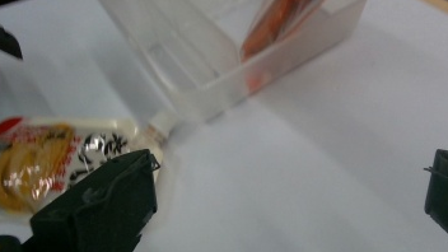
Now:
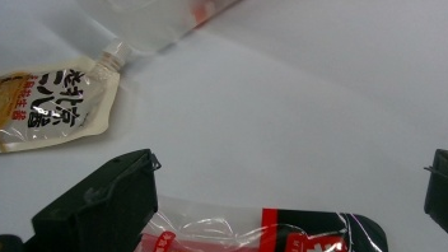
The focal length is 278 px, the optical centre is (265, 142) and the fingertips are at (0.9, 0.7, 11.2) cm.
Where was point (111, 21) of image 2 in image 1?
[166, 93]
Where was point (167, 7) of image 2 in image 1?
[223, 84]
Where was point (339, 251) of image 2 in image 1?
out of view
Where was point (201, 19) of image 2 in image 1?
[255, 88]
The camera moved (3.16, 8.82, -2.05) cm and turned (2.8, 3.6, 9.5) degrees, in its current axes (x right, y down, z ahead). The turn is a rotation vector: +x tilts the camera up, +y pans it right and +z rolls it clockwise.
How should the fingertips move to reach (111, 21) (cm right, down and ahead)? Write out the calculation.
Same point in image 1: (166, 93)
Lens distortion: small
With the camera's turn undone = (166, 93) rotated by (-2.8, -3.6, -9.5) degrees = (141, 125)
Disparity in y = 125 - 21 = 104 px
Pixels from centre = 125 - 142 = -17 px
Depth = (focal length * move down - pixels from centre * move ahead) / disparity = (278 * 8.82 - (-17) * (-2.05)) / 104 = (2451.96 - 34.85) / 104 = 2417.11 / 104 = 23.2 cm
Right of the camera ~ -13.0 cm
Down from the camera ~ -10.3 cm
Offset = (right, down, depth) - fingertips = (-13.0, -10.3, 23.2) - (0.9, 0.7, 11.2) = (-13.9, -11.0, 12.0) cm
If I closed now, would that point be between the fingertips? no
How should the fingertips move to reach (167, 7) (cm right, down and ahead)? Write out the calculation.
Same point in image 1: (223, 84)
Lens distortion: small
With the camera's turn undone = (223, 84) rotated by (-2.8, -3.6, -9.5) degrees = (197, 107)
Disparity in y = 107 - 7 = 100 px
Pixels from centre = 107 - 142 = -35 px
Depth = (focal length * move down - pixels from centre * move ahead) / disparity = (278 * 8.82 - (-35) * (-2.05)) / 100 = (2451.96 - 71.75) / 100 = 2380.21 / 100 = 23.8 cm
Right of the camera ~ -8.5 cm
Down from the camera ~ -11.7 cm
Offset = (right, down, depth) - fingertips = (-8.5, -11.7, 23.8) - (0.9, 0.7, 11.2) = (-9.4, -12.4, 12.6) cm
If I closed now, would that point be between the fingertips? no
